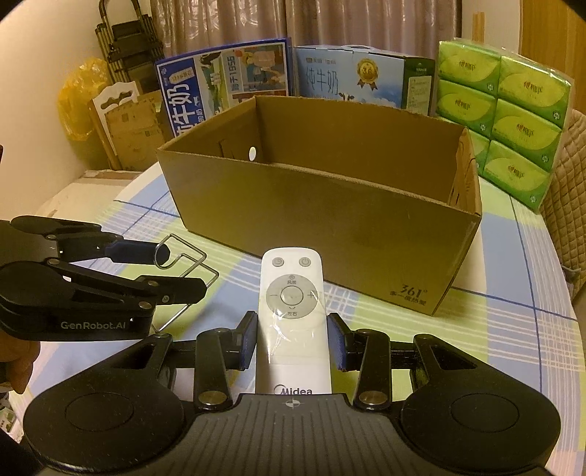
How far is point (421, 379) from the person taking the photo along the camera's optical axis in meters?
0.070

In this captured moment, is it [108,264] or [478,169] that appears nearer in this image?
[108,264]

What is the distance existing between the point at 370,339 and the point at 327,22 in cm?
151.8

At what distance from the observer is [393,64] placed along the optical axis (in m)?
0.337

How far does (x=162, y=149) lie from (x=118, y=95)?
138.8 cm

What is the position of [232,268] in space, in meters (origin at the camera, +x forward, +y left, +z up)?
(0.314, 0.071, -0.017)

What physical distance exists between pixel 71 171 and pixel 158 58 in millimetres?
1001

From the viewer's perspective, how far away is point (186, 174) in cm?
27.7

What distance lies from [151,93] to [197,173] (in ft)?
4.285

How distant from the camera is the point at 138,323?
114mm

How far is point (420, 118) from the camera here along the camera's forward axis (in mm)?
302

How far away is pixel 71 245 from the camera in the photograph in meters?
0.143

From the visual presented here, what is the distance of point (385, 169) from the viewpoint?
1.264 feet

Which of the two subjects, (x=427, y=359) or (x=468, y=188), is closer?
(x=427, y=359)

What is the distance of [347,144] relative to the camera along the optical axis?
0.387m

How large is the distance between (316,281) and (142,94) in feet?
5.624

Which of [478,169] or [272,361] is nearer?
[272,361]

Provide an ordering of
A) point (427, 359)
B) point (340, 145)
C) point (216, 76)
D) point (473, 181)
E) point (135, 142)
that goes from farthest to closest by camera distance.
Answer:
point (135, 142), point (216, 76), point (340, 145), point (473, 181), point (427, 359)

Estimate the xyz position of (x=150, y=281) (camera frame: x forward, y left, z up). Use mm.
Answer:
(141, 82, -16)

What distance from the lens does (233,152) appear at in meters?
0.400

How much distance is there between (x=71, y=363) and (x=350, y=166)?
1.563ft

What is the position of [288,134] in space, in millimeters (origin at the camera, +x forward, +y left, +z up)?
(422, 9, 196)

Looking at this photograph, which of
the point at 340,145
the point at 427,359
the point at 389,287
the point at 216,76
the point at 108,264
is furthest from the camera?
the point at 216,76
